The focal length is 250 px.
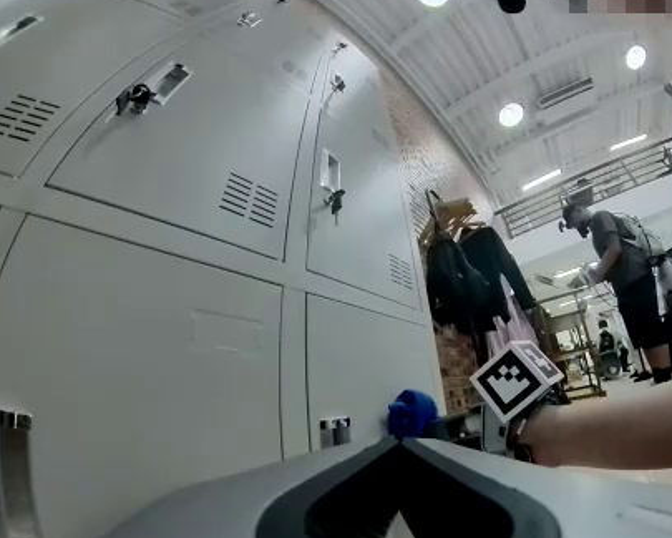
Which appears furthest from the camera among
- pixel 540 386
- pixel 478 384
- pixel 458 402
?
pixel 458 402

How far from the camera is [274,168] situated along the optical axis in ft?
1.199

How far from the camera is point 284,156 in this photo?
39.0cm

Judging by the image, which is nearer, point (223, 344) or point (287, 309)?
point (223, 344)

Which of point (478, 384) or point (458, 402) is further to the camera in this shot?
point (458, 402)

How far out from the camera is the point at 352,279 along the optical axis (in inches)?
14.60

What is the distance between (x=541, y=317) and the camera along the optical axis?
51.84 inches

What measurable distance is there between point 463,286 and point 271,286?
2.945ft

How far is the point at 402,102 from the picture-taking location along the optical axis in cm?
316.9

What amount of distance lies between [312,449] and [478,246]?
1506 millimetres

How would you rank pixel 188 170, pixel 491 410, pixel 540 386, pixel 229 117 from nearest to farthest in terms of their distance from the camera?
pixel 540 386, pixel 491 410, pixel 188 170, pixel 229 117

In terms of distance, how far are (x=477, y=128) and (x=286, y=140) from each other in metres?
4.536

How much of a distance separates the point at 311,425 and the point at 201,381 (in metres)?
0.116

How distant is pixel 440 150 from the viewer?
3.242m

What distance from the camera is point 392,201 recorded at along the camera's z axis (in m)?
0.575

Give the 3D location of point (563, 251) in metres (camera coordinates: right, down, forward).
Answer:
(3.426, -0.438, 2.912)

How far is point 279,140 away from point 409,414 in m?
0.452

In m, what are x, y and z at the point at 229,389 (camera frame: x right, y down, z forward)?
(-0.098, 0.101, 0.204)

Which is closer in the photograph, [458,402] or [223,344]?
[223,344]

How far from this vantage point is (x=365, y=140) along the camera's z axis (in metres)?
0.624

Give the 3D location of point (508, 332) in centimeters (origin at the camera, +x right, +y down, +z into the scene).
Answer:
(106.0, 36.9, 127.2)

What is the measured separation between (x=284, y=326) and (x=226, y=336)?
62 mm

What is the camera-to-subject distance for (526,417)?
0.175m
